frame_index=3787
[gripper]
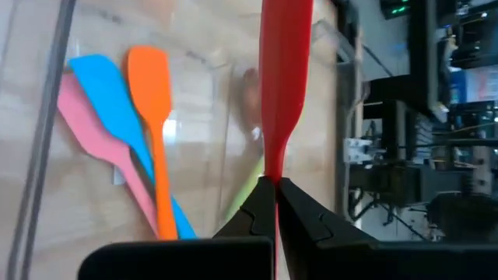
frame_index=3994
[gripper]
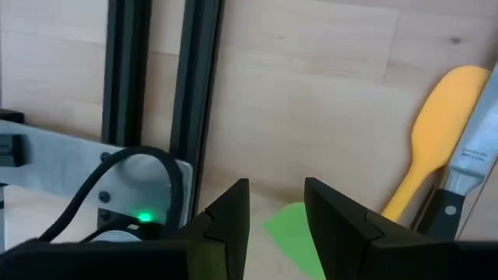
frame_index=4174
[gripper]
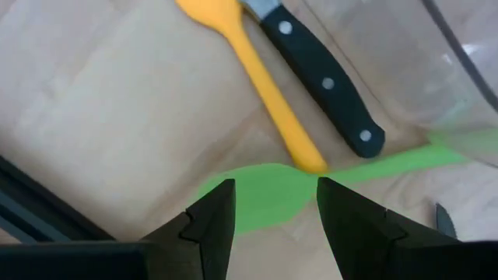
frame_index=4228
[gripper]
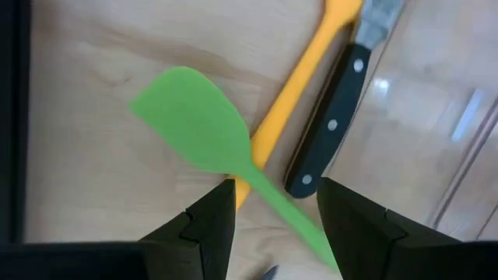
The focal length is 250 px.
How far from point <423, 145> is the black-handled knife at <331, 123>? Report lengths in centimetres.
8.6

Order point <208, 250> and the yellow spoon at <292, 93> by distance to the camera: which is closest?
point <208, 250>

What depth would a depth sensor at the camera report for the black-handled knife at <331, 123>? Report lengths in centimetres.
14.5

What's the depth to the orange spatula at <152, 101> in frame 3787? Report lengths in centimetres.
20.4

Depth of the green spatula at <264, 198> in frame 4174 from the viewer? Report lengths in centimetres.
14.2

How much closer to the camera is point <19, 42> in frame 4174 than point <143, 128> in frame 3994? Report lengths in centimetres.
6.0

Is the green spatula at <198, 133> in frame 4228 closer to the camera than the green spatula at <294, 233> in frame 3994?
Yes

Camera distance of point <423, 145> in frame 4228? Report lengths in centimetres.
17.9

